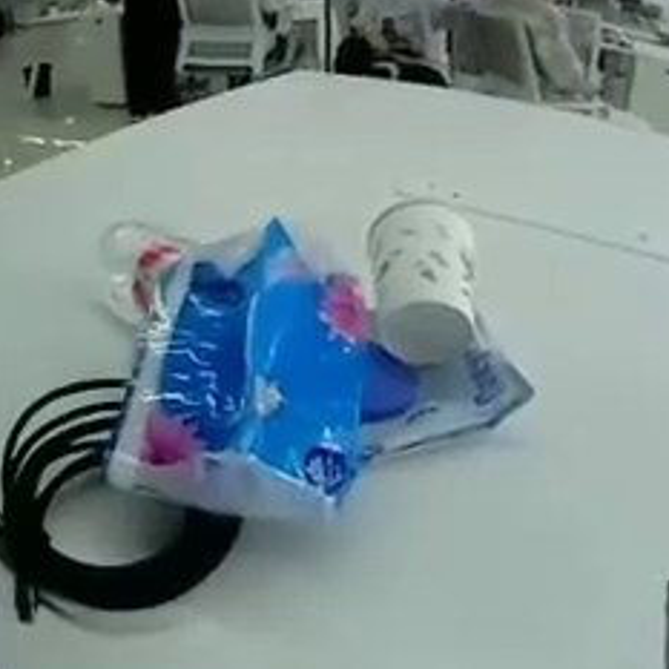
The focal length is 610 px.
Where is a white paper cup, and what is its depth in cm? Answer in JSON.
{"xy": [420, 248], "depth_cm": 34.3}
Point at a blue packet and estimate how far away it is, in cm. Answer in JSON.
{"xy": [242, 412], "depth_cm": 23.2}
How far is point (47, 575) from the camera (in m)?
0.22
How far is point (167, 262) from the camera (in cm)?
35.4
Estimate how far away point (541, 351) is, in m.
0.38
